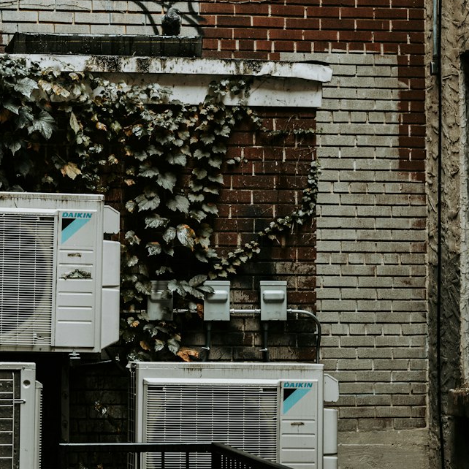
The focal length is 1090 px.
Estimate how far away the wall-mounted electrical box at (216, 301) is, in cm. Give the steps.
Edge pixels: (216, 280), (216, 321)
True span ≈ 26.0 cm
Span in pixels = 321 - 280 = 41 px
Distance = focal length * true span / span in pixels = 1090 * 26.0 / 41 = 691.2 cm
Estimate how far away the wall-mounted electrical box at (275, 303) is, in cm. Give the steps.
Edge pixels: (273, 280), (273, 321)
True span ≈ 25.4 cm
Span in pixels = 321 - 280 = 41 px
Distance = focal length * true span / span in pixels = 1090 * 25.4 / 41 = 675.3 cm
